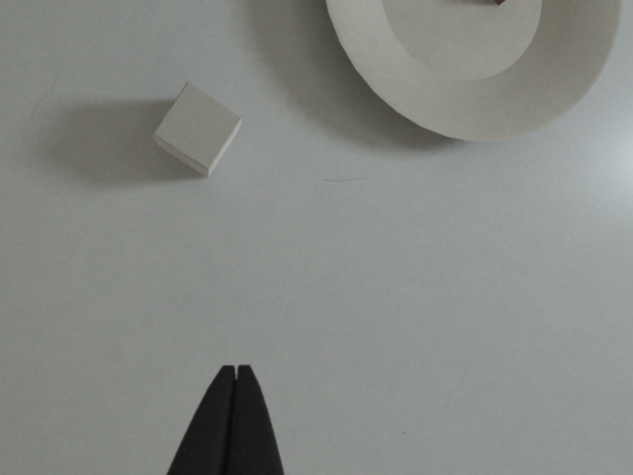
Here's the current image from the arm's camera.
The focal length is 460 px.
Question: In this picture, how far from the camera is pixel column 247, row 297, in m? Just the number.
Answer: 0.257

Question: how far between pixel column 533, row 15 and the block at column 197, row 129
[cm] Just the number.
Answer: 22.1

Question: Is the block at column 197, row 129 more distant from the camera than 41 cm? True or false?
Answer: False.

